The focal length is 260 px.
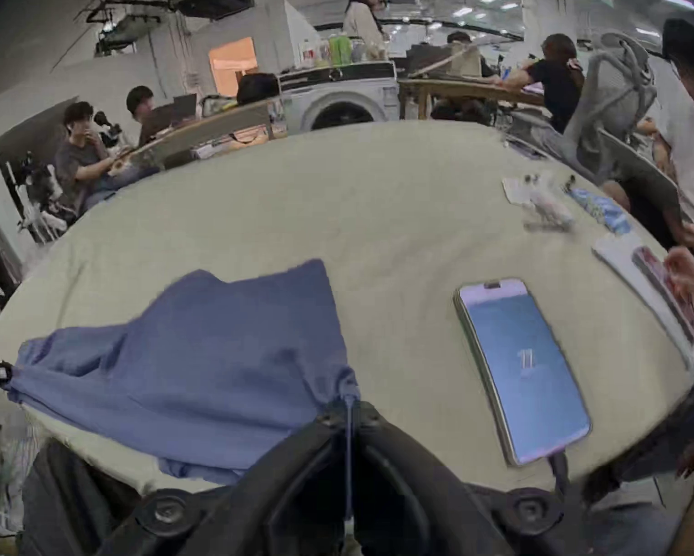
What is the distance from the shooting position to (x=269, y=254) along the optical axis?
0.986 feet

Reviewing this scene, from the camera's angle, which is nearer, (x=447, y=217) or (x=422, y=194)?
(x=447, y=217)

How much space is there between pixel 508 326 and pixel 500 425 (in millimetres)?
79

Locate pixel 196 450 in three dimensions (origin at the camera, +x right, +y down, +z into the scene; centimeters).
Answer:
(-10.3, 11.6, 13.1)

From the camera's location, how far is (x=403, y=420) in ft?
0.480

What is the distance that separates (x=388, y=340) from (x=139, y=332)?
10.05 inches

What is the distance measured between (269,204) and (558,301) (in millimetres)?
421

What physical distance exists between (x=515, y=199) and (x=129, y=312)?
0.573 meters

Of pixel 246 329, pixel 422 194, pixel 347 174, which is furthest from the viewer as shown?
pixel 347 174

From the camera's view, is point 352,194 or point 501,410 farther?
point 352,194

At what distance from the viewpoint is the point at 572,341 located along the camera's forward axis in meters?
0.159

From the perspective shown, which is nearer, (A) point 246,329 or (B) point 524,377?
(B) point 524,377

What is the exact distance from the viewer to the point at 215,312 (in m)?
0.221

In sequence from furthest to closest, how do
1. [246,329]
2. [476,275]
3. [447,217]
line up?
[447,217]
[476,275]
[246,329]

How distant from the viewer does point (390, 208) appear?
344 mm

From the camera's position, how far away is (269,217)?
372 mm

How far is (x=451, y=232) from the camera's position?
0.946 feet

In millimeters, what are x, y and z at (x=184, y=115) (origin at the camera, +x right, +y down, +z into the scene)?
(-1031, -1052, 1231)

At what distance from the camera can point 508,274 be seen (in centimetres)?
22.7

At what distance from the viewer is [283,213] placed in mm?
376

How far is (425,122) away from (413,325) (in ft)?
3.293

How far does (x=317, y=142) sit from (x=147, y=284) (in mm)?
661

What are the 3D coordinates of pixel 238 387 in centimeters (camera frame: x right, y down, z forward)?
(-7.7, 7.7, 16.2)
